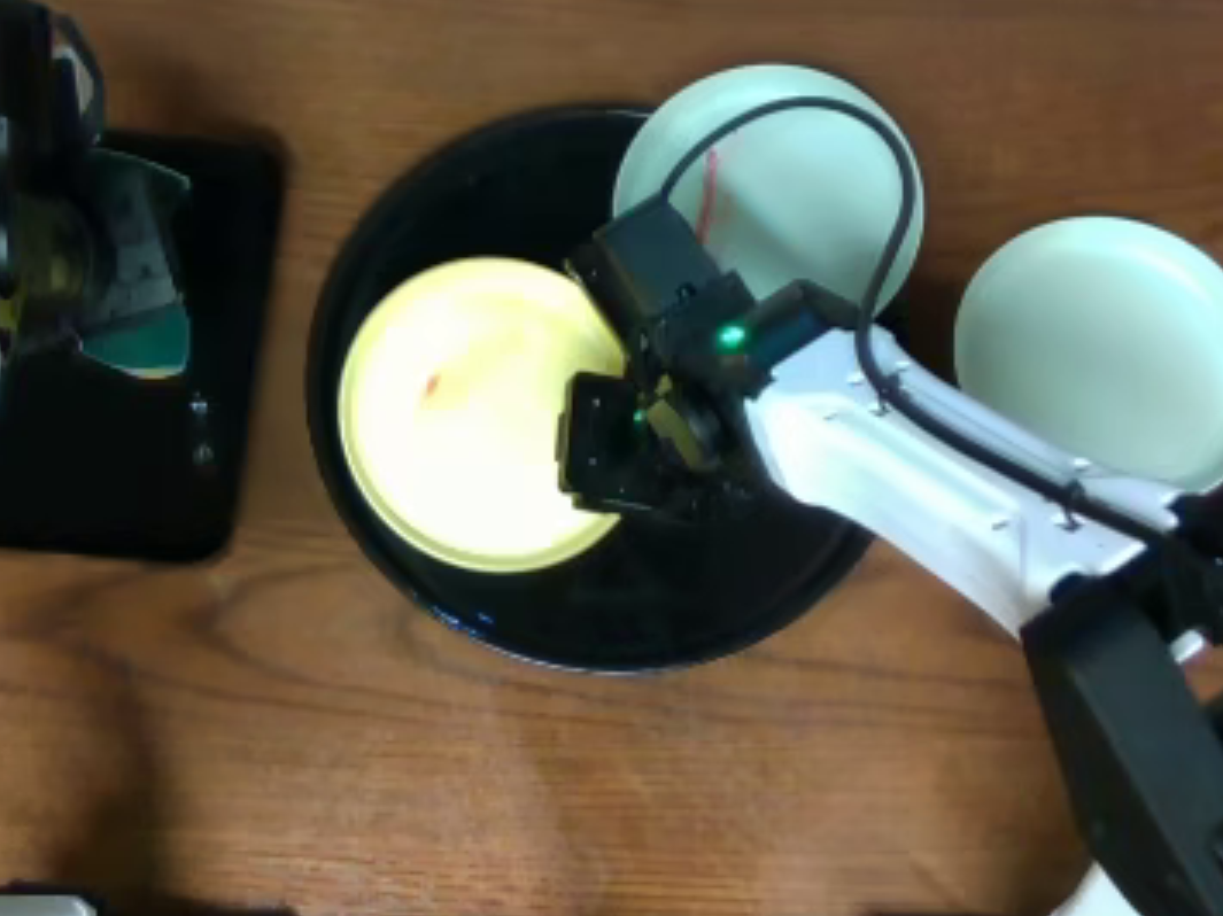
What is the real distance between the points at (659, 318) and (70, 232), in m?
0.258
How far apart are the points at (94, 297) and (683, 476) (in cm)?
29.2
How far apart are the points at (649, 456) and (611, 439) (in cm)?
3.9
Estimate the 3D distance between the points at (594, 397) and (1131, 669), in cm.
39.2
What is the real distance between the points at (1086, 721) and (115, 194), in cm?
45.9
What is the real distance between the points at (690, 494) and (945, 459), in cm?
27.8
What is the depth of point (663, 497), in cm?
80.6
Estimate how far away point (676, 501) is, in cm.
81.0
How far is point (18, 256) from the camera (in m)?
0.557
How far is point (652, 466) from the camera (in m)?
0.774
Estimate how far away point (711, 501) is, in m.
0.816
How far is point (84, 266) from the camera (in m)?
0.673
